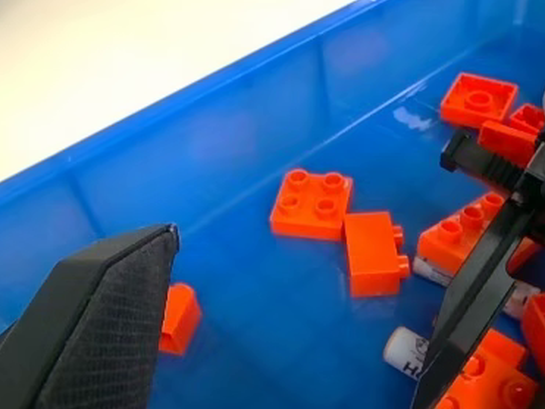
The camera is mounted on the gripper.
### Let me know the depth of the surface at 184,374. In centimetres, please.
20.2 centimetres

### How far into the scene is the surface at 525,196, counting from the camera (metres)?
0.154 metres

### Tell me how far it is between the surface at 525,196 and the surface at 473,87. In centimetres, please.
14.0 centimetres

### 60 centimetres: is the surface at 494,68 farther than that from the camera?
no

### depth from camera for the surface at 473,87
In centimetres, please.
27.9 centimetres

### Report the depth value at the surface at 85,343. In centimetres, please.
6.9 centimetres

